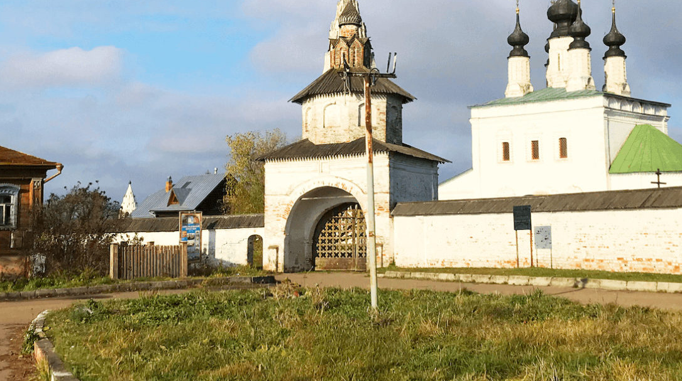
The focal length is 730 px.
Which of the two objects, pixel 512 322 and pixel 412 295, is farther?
pixel 412 295

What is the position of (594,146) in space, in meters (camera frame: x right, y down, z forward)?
(14.25, -2.47, 41.22)

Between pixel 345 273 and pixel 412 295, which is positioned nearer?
pixel 412 295

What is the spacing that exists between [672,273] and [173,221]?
21.7 metres

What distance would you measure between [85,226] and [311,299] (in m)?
13.5

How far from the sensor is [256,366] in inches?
271

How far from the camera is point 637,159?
39.1 m

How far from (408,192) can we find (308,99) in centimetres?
599

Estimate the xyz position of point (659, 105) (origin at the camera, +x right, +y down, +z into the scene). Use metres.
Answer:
(19.27, -5.18, 44.53)

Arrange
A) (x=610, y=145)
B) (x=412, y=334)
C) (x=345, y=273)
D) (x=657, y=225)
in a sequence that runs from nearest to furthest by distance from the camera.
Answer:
(x=412, y=334) → (x=657, y=225) → (x=345, y=273) → (x=610, y=145)

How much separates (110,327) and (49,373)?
239cm

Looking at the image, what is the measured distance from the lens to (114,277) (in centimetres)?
2170

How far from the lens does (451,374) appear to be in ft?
21.4

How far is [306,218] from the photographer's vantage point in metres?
31.1

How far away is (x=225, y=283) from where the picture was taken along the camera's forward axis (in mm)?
20624

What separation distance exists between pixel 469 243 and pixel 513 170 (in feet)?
66.7

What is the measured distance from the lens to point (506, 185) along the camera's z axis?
44387 mm

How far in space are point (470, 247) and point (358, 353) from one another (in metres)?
18.3

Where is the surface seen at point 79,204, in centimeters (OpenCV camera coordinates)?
(-868, 46, 2414)

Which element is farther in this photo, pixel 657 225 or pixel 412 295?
pixel 657 225

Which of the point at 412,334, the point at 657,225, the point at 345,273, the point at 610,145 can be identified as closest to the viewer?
the point at 412,334

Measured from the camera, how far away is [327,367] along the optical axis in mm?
6716

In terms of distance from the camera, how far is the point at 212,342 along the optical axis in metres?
8.42
